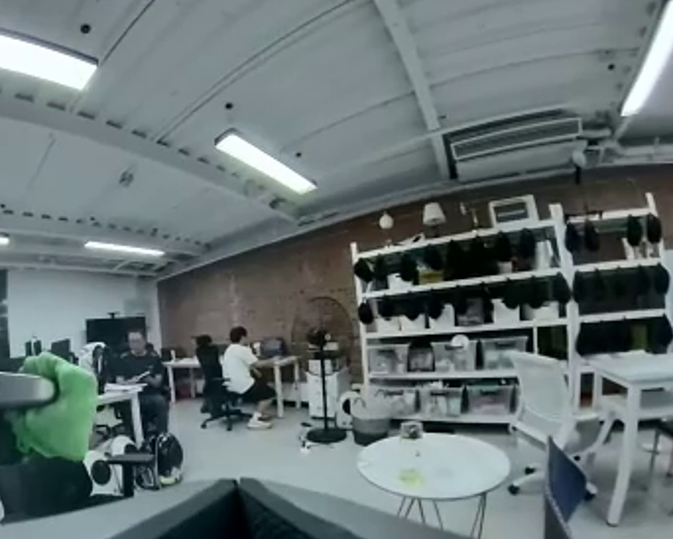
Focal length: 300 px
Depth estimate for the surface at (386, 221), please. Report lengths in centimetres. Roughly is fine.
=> 333
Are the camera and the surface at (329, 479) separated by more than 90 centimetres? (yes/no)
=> Yes
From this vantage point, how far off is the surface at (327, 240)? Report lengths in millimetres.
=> 4239
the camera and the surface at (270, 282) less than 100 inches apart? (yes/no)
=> No
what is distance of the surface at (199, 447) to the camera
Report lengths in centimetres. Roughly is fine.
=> 244
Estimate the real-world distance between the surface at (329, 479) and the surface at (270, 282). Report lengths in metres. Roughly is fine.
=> 3.11
